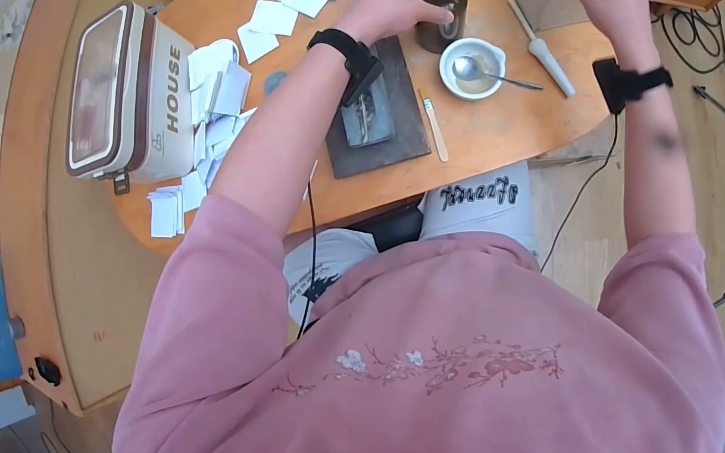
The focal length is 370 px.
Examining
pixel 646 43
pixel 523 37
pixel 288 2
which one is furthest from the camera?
pixel 288 2

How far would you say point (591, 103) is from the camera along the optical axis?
476 millimetres

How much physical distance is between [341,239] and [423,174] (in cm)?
24.0

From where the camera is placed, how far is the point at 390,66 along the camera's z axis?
0.507m

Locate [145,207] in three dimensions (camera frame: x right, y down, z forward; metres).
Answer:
(-0.444, -0.026, 0.649)

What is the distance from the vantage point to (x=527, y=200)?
0.620m

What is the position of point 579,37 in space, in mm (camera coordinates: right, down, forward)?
(363, -314, 476)

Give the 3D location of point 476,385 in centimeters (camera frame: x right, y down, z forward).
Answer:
(8.3, 12.3, 25.0)

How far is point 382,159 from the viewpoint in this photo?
51.3 centimetres

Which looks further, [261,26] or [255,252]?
[261,26]

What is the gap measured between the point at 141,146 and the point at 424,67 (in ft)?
1.515

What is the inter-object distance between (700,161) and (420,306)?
1.320 meters

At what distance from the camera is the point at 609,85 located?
34.1 centimetres

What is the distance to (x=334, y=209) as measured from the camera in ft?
1.881

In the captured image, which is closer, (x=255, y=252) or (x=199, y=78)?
(x=255, y=252)

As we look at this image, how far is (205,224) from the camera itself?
29.7 cm

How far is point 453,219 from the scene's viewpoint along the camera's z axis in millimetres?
632

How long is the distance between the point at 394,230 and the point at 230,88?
430 millimetres

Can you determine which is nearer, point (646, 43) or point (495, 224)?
point (646, 43)

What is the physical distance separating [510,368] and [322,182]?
0.402 m

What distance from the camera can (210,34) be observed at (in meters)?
0.602

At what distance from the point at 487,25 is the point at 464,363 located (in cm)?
51.4

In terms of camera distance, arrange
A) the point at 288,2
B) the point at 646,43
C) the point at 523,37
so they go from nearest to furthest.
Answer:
the point at 646,43, the point at 523,37, the point at 288,2
